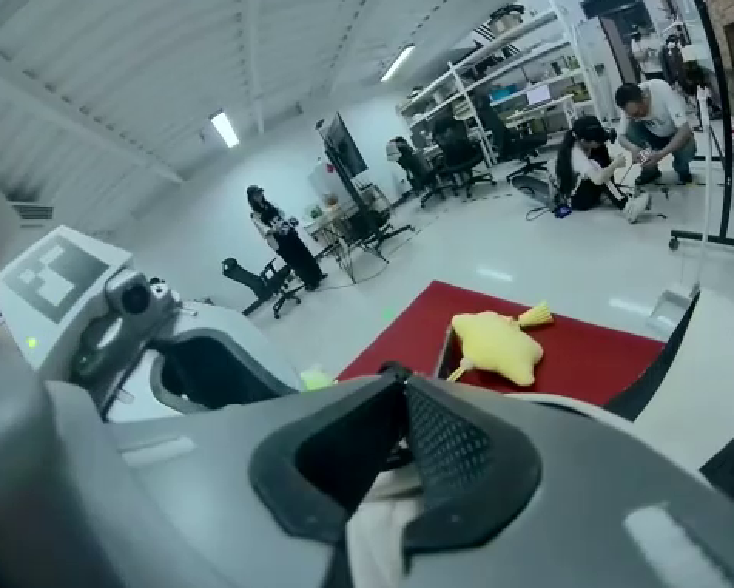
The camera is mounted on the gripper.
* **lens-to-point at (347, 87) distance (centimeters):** 373
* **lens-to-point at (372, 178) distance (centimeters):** 438
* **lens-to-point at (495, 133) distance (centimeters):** 205
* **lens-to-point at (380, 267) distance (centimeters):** 261
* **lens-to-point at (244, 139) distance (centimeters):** 362
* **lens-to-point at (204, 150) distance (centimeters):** 338
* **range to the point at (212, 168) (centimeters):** 359
